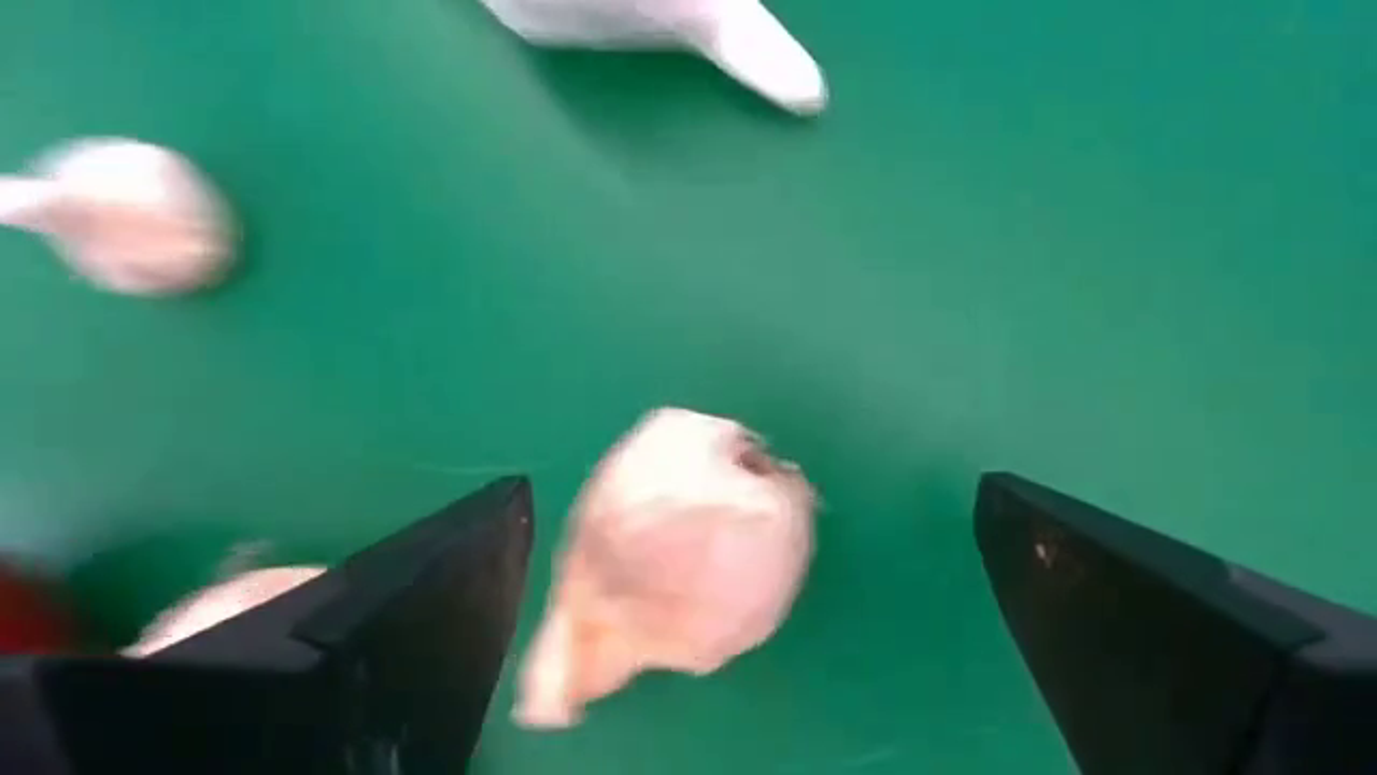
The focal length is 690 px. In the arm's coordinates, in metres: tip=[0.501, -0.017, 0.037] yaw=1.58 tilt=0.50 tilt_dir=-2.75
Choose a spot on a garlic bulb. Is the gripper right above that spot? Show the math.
Garlic bulb: pixel (668, 550)
Going straight down, the gripper lands at: (750, 502)
Gap right in the picture ≈ -0.012 m
Gap up in the picture ≈ -0.007 m
Picture right, in the arm's axes = (cos(yaw), sin(yaw)) = (cos(1.58), sin(1.58)) = (-0.009, 1.000)
Picture up, in the arm's axes = (-sin(yaw), cos(yaw)) = (-1.000, -0.009)
Move = gap right * picture right + gap up * picture up = -0.012 * (-0.009, 1.000) + (-0.007) * (-1.000, -0.009) = (0.007, -0.012) m
New position = tip + move = (0.501, -0.017) + (0.007, -0.012) = (0.508, -0.029) m
Length of the move = sqrt(0.007^2 + (-0.012)^2) = 0.014 m
Lined up (within 0.02 m)? 0.014 < 0.02, so yes
